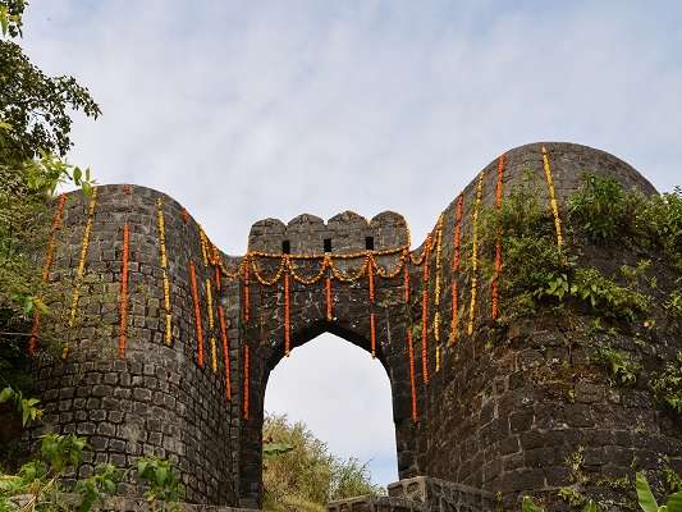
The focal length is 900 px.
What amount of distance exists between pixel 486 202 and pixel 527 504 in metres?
6.03

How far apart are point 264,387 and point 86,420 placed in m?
3.94

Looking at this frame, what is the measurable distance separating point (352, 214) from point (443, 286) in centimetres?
319

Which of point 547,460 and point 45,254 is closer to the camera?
point 547,460

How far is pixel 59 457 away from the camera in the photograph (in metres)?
6.49

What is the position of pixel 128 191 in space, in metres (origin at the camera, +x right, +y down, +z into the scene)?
(-3.06, -0.93, 12.79)

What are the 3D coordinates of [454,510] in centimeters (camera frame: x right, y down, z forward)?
(119, 266, 942)

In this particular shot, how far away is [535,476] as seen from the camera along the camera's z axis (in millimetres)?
9399

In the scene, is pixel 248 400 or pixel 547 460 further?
pixel 248 400

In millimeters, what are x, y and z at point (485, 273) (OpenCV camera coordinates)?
(1792, 214, 11189)

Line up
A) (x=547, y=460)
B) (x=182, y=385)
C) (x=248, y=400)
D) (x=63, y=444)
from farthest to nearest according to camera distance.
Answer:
1. (x=248, y=400)
2. (x=182, y=385)
3. (x=547, y=460)
4. (x=63, y=444)

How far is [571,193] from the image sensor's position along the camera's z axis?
11.2 meters

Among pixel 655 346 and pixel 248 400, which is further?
pixel 248 400

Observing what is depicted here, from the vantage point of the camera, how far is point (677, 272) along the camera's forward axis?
36.6 ft

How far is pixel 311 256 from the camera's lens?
14.9 meters

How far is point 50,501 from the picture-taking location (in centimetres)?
745

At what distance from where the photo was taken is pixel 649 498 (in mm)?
6443

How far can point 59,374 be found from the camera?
1097cm

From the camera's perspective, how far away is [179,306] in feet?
39.9

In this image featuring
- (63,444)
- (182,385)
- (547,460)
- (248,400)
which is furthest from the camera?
(248,400)

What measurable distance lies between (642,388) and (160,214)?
22.5ft

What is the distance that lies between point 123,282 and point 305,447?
29.2 feet

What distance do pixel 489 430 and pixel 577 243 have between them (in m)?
2.46
